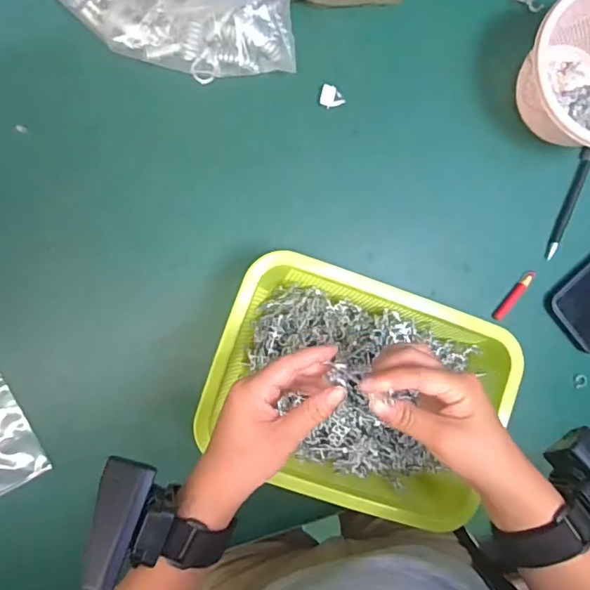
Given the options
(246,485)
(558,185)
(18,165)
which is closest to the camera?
(246,485)

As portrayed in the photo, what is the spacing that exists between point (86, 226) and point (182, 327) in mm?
140

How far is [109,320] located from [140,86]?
0.235 meters

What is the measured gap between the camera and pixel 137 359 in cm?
52.1

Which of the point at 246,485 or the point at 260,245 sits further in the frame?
the point at 260,245

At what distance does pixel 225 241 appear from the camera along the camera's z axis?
53.2 cm

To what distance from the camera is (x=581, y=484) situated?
327 mm

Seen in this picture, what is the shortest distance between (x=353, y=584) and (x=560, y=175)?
17.67 inches

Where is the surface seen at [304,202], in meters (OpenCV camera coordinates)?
(0.010, -0.095, 0.521)

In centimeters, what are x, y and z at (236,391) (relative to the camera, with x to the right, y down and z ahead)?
(-3.8, 6.2, 32.5)

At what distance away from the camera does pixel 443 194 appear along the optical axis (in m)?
0.536

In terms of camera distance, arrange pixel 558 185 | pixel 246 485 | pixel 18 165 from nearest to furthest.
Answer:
pixel 246 485
pixel 18 165
pixel 558 185

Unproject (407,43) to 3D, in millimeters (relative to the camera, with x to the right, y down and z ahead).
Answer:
(115, -258, 522)

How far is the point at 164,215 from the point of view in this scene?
1.724 ft

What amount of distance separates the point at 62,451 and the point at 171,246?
226 mm

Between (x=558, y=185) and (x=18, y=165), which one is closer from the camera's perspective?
(x=18, y=165)

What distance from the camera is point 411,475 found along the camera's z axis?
20.16 inches

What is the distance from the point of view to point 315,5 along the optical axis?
19.32 inches

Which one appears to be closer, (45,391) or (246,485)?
(246,485)

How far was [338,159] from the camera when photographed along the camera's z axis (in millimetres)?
518

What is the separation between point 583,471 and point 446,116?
1.185 ft

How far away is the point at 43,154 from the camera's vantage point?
49.5cm

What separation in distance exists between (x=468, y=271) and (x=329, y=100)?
0.740 ft
